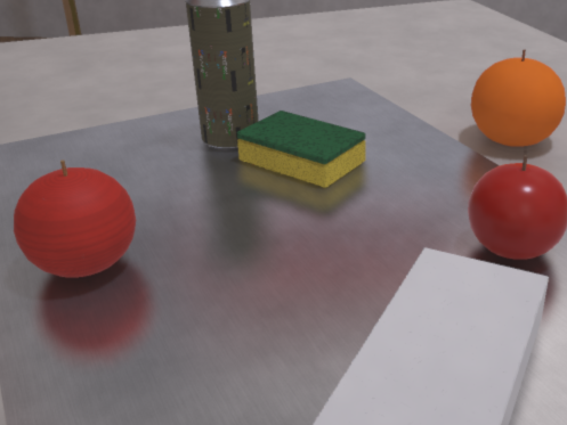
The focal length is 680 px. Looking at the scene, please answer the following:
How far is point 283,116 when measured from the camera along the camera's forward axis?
2.023 ft

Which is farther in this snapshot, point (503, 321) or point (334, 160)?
point (334, 160)

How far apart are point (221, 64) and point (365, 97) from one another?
0.663 feet

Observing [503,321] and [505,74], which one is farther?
[505,74]

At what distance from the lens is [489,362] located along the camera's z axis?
32.6 cm

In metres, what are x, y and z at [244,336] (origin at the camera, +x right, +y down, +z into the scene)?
(-0.022, 0.072, 0.404)

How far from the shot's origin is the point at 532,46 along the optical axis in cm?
86.6

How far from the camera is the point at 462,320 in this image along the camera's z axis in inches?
13.95

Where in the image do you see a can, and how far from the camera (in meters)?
[223, 64], 0.580 meters

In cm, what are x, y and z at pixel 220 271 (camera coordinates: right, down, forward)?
(-4.1, 3.9, 46.2)

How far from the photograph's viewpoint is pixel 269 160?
0.579m

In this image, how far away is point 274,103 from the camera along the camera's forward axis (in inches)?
28.41

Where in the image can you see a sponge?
(301,147)

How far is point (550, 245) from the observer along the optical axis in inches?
16.91

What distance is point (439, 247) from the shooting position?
18.56 inches

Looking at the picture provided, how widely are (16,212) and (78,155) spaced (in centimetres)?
19.6

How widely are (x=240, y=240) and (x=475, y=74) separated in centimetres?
42.3

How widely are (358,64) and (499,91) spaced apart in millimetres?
283
